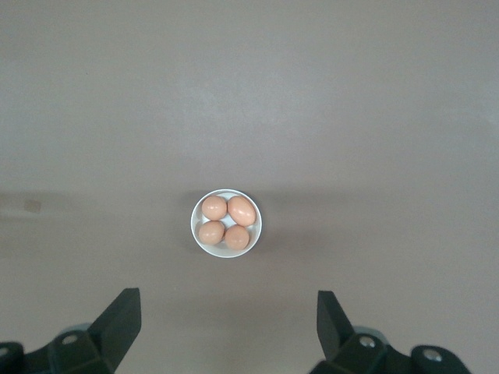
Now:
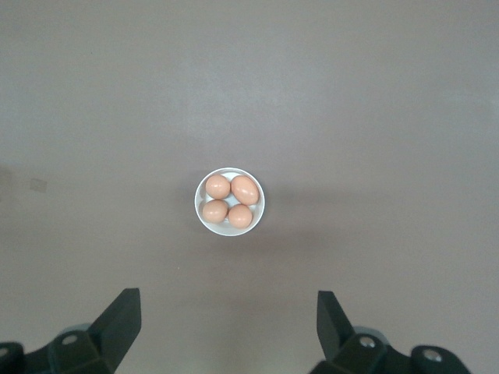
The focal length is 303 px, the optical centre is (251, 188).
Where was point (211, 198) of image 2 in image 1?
[207, 219]
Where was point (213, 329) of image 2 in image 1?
[210, 350]
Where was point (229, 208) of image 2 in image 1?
[226, 229]
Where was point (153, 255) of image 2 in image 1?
[149, 276]
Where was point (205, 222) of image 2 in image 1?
[201, 243]
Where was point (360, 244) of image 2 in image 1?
[359, 264]
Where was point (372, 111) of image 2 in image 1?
[369, 131]
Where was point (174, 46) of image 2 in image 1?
[170, 66]
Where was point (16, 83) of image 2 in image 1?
[11, 104]
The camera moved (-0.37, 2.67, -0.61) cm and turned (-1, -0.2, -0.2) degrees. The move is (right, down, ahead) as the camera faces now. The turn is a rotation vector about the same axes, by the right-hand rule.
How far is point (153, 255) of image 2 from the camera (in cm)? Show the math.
Same point in image 1: (149, 276)
Lens distortion: small
Corrected for the turn = (149, 276) rotated by (1, 0.2, 0.2) degrees = (150, 270)
Parallax in y = 270 - 255 = 15 px
Pixels from centre = 270 - 188 = 82 px
Depth = (focal length * move down - pixels from centre * move ahead) / parallax = (303 * 2.67 - 82 * (-0.61)) / 15 = (809.01 - (-50.02)) / 15 = 859.03 / 15 = 57.3 cm
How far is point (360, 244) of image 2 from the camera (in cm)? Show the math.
Same point in image 1: (359, 264)
Lens distortion: small
Corrected for the turn = (359, 264) rotated by (1, 0.2, 0.2) degrees = (359, 259)
Parallax in y = 259 - 244 = 15 px
Pixels from centre = 259 - 188 = 71 px
Depth = (focal length * move down - pixels from centre * move ahead) / parallax = (303 * 2.67 - 71 * (-0.61)) / 15 = (809.01 - (-43.31)) / 15 = 852.32 / 15 = 56.8 cm
